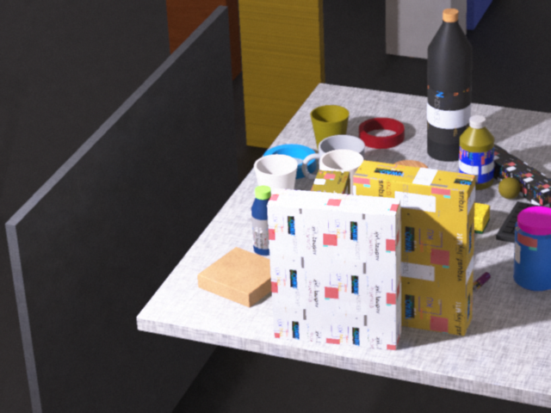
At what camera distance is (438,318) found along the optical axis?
277.6 centimetres

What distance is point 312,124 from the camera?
3.465m

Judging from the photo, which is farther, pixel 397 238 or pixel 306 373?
pixel 306 373

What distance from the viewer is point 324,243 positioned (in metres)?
2.672

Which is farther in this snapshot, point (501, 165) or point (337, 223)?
point (501, 165)

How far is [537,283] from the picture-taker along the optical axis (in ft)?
9.414

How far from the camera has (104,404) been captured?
10.914 feet

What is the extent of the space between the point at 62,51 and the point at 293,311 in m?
2.797

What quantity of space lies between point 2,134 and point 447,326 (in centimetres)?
241.0

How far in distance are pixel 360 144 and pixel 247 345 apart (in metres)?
0.594

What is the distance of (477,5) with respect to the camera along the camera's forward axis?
17.618ft

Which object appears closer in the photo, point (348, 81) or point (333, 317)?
point (333, 317)

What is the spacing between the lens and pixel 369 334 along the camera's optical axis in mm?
2744

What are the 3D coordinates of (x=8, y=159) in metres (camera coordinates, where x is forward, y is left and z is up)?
(4.740, 0.776, 0.136)

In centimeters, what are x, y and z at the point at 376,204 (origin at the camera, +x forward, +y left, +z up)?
(264.6, -16.4, 0.3)

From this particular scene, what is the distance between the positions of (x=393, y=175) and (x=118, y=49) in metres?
2.806

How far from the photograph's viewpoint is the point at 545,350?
2.732 meters

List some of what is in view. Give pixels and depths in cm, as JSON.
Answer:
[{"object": "bottle", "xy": [448, 89], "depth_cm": 321.7}]
